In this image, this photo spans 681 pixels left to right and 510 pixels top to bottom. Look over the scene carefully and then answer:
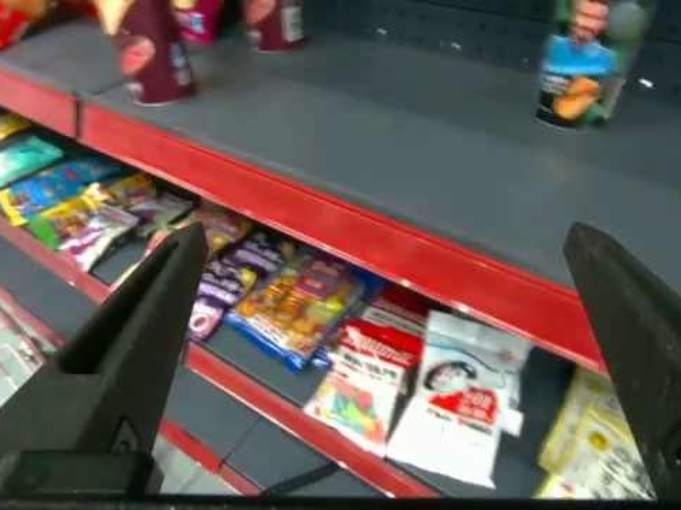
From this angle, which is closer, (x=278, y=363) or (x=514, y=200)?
(x=514, y=200)

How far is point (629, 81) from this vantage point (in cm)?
45.5

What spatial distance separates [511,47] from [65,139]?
119.3 cm

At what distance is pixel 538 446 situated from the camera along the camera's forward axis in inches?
24.22

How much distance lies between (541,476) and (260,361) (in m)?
0.416

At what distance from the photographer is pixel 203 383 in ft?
3.742

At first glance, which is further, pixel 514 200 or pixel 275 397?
pixel 275 397

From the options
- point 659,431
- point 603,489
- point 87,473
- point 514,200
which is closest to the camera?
point 87,473

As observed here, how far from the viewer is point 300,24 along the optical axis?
55.0cm

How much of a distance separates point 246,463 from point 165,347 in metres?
1.032

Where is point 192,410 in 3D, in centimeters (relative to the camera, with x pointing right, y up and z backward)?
(-34.6, -36.5, -110.2)

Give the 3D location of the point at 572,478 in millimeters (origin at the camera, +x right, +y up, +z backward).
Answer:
(281, -270, -559)

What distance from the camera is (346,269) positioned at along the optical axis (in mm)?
814

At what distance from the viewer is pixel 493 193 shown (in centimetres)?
33.9

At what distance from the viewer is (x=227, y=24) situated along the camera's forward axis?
2.062ft

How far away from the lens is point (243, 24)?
634 millimetres

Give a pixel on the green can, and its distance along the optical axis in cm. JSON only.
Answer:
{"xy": [588, 64], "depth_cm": 36.5}

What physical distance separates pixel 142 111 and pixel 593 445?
2.133 ft
